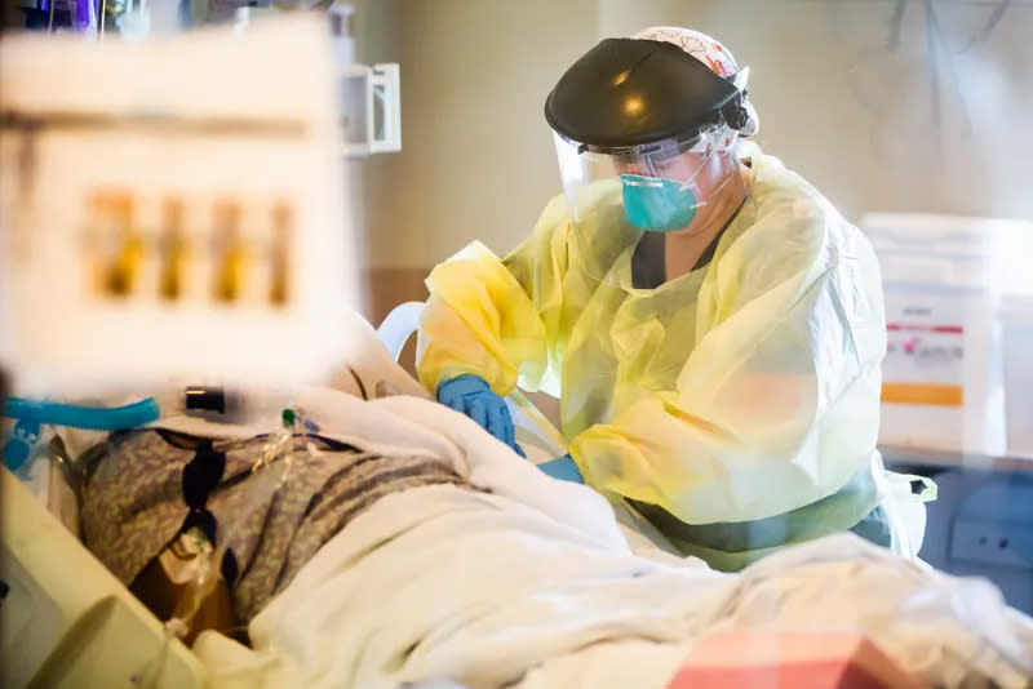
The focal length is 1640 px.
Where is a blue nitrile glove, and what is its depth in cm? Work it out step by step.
Pixel: (479, 407)
Edge pixels: (448, 379), (526, 454)
Size in the image = √((526 - 448)² + (454 - 379)²) = 108 px
Real size ≈ 13.6 cm
Distance from the camera = focal length · real size / size in the image = 1640 · 13.6 / 108 = 206.5 cm
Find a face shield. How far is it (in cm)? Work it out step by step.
Pixel: (648, 177)
Edge pixels: (563, 186), (737, 169)
Size in the image = √((737 - 563)² + (186 - 169)²) = 175 px
Real size ≈ 21.9 cm
Distance from the camera = focal length · real size / size in the image = 1640 · 21.9 / 175 = 205.2 cm
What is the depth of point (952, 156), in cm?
276.8
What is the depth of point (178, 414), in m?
1.828
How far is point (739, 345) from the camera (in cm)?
191.1
